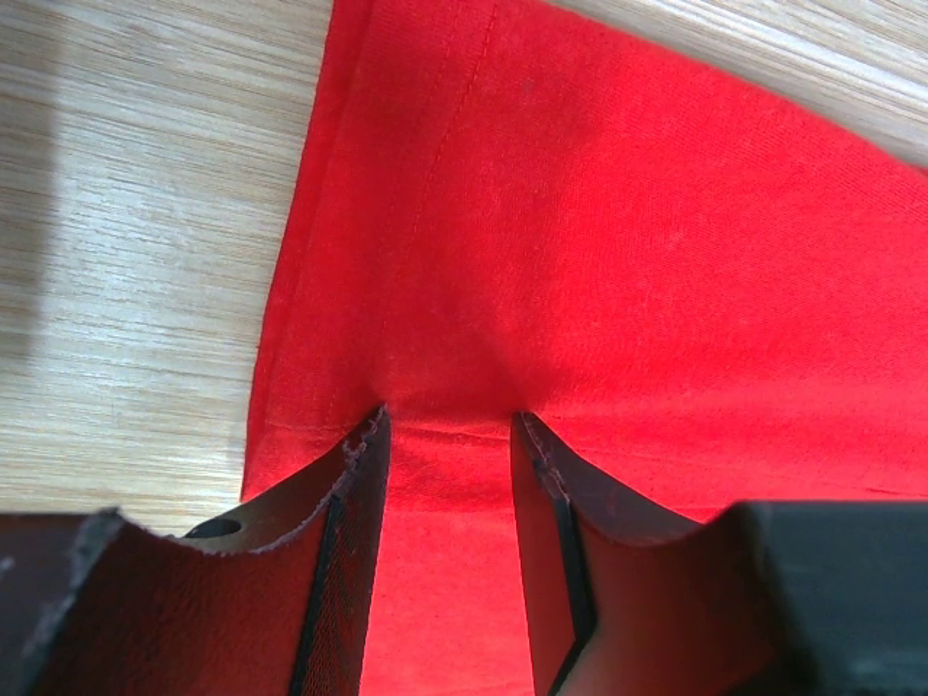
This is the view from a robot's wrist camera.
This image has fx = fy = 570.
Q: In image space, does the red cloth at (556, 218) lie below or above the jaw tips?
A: above
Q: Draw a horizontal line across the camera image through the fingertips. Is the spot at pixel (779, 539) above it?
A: no
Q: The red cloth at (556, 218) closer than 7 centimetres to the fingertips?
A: yes
